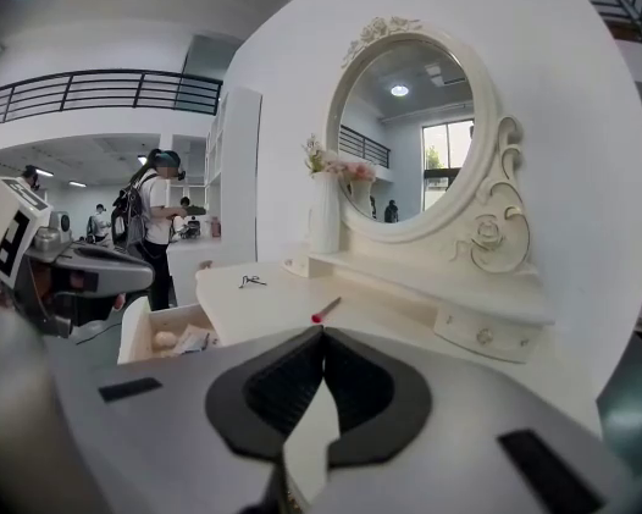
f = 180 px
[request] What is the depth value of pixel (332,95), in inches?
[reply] 20.0 in or so.
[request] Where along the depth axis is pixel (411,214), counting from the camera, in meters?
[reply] I'd estimate 0.424 m.
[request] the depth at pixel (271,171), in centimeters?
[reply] Maybe 101.1 cm.
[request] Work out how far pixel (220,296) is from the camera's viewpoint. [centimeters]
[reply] The camera is 44.9 cm from pixel (220,296).
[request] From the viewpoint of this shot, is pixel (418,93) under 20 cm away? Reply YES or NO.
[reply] NO
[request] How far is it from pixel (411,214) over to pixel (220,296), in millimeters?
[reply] The distance is about 533 mm.
